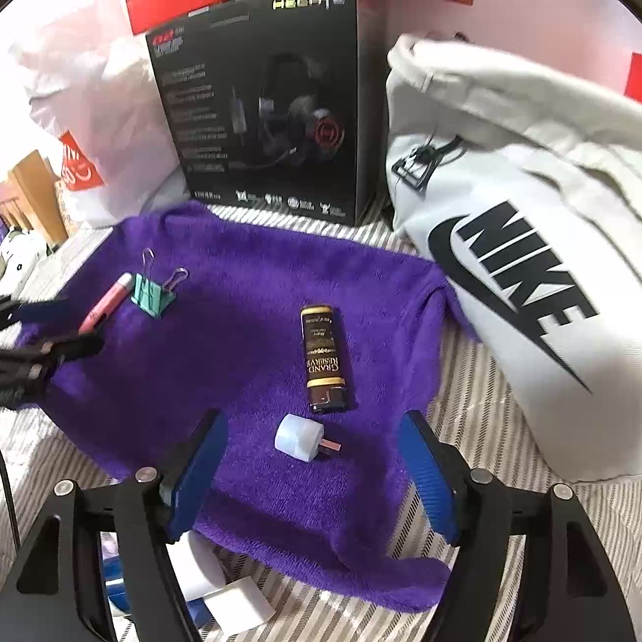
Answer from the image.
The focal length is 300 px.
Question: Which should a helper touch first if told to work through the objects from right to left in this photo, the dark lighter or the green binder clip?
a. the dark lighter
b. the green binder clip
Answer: a

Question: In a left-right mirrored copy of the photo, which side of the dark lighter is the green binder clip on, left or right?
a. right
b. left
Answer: a

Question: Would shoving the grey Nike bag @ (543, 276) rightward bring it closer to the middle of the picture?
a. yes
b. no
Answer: b

